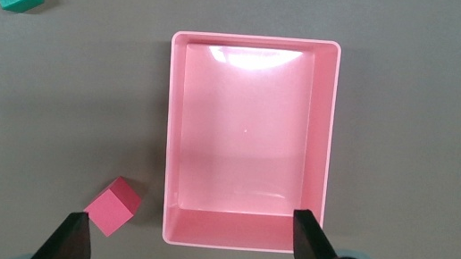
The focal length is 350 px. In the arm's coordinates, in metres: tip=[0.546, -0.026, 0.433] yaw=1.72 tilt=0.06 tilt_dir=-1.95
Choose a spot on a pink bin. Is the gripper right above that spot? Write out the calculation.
Pink bin: at (253, 97)
Spot straight below the gripper: (218, 102)
Gap right in the image ~ 0.060 m
Gap up in the image ~ 0.008 m
Image right, in the arm's axes = (cos(yaw), sin(yaw)) = (cos(1.72), sin(1.72)) = (-0.149, 0.989)
Image up, in the arm's axes = (-sin(yaw), cos(yaw)) = (-0.989, -0.149)
Move = gap right * image right + gap up * image up = 0.060 * (-0.149, 0.989) + 0.008 * (-0.989, -0.149) = (-0.017, 0.058) m
Target = tip + move = (0.546, -0.026) + (-0.017, 0.058) = (0.529, 0.032) m
Distance to move = sqrt((-0.017)**2 + 0.058**2) = 0.060 m
Lined up (within 0.02 m)? 0.060 >= 0.02, so no
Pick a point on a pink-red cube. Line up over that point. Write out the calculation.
Pink-red cube: at (116, 204)
Spot straight below the gripper: (218, 102)
Gap right in the image ~ -0.166 m
Gap up in the image ~ -0.159 m
Image right, in the arm's axes = (cos(yaw), sin(yaw)) = (cos(1.72), sin(1.72)) = (-0.149, 0.989)
Image up, in the arm's axes = (-sin(yaw), cos(yaw)) = (-0.989, -0.149)
Move = gap right * image right + gap up * image up = -0.166 * (-0.149, 0.989) + (-0.159) * (-0.989, -0.149) = (0.182, -0.140) m
Target = tip + move = (0.546, -0.026) + (0.182, -0.140) = (0.728, -0.166) m
Distance to move = sqrt(0.182**2 + (-0.140)**2) = 0.230 m
Lined up already (within 0.02 m)? 0.230 >= 0.02, so no
